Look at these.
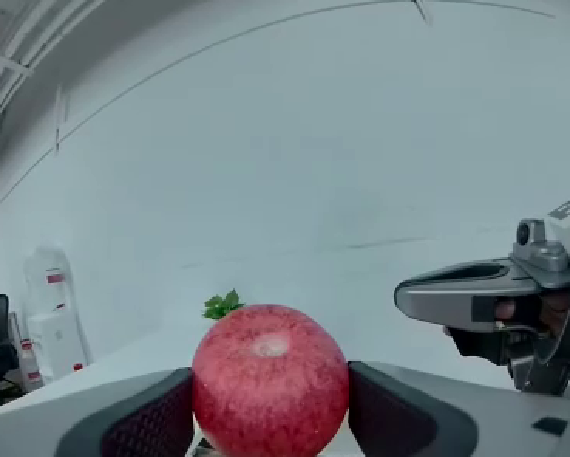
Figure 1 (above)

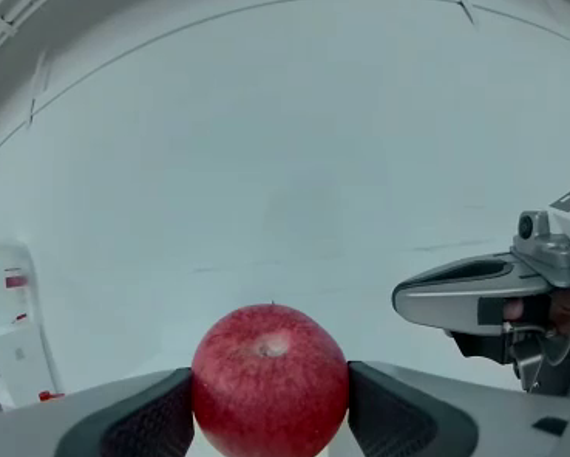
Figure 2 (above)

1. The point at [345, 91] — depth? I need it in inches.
Approximately 30.3 inches.
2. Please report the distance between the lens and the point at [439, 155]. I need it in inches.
Approximately 28.5 inches.
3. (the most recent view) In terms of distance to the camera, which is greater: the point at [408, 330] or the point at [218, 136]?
The point at [218, 136].
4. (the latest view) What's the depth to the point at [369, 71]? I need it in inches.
Approximately 30.2 inches.
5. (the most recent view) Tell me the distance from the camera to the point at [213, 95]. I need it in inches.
Approximately 32.3 inches.
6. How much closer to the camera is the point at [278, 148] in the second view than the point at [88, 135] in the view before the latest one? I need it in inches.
18.7 inches.
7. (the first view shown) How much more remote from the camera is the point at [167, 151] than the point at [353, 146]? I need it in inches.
Approximately 7.5 inches.
